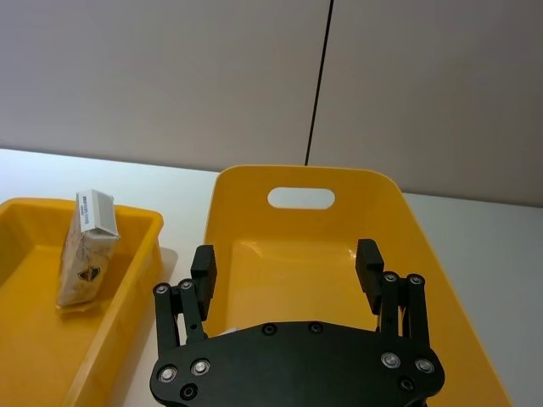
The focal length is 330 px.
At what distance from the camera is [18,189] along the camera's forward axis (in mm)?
476

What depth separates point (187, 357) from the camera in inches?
4.27

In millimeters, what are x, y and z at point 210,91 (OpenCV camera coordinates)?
(-87, -157, 466)

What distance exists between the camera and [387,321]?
13.7 centimetres

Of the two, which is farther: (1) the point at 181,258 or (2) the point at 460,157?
(2) the point at 460,157

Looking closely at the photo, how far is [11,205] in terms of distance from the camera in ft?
1.184

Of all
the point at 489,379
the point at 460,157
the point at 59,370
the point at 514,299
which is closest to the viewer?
the point at 489,379

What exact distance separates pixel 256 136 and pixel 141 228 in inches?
8.88

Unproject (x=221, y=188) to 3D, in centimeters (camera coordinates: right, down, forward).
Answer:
(-5.5, -1.5, 35.8)

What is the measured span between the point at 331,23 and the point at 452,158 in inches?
10.63

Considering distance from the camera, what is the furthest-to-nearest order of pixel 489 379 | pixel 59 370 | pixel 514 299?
1. pixel 514 299
2. pixel 59 370
3. pixel 489 379

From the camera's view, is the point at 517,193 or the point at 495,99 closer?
the point at 495,99

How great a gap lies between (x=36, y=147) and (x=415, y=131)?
1.964 feet

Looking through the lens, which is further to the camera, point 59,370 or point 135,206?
point 135,206

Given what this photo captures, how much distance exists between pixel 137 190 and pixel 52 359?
0.832ft

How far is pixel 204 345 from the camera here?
0.112 m

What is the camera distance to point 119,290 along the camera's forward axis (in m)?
0.295

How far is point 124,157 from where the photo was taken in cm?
55.1

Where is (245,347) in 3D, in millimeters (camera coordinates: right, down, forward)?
(-9, 48, 110)

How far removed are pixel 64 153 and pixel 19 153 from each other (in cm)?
6.5

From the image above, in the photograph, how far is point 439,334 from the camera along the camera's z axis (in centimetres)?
26.9

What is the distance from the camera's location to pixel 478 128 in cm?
45.7

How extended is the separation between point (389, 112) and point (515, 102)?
0.156m
